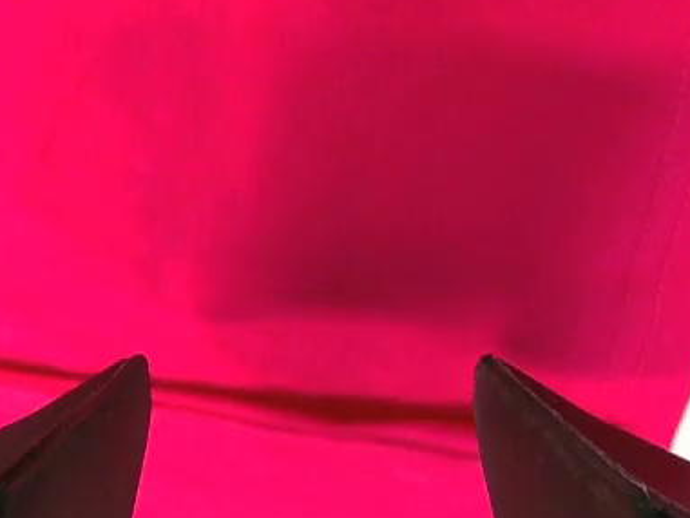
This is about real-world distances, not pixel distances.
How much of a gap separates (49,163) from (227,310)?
50mm

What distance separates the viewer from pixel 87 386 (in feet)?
0.402

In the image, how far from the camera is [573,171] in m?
0.135

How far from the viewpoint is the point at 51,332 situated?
0.173 metres

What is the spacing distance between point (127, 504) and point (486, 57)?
103 mm

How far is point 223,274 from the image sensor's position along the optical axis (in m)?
0.157

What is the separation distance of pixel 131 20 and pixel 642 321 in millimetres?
118

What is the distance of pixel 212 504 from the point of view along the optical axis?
0.200 meters

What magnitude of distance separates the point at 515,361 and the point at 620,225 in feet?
0.128

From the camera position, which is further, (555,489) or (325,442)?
(325,442)

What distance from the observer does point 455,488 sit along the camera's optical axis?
18.5 cm

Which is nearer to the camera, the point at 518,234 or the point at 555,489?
the point at 555,489

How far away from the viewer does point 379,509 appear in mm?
193

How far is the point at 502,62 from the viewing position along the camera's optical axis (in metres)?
0.125

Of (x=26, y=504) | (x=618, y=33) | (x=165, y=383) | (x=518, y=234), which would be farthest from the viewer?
(x=165, y=383)

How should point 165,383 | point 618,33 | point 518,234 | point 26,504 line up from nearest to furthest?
point 26,504 → point 618,33 → point 518,234 → point 165,383

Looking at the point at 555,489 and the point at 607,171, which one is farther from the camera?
the point at 607,171

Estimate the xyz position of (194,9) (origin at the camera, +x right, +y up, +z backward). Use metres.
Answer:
(-0.027, 0.044, -0.126)

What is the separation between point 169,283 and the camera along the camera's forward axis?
0.161m

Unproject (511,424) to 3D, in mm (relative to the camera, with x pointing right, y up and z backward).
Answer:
(28, -28, -122)

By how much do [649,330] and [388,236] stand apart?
5.9 cm

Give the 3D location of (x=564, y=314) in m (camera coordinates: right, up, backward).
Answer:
(0.046, -0.012, -0.153)

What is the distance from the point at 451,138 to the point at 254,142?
3.8cm
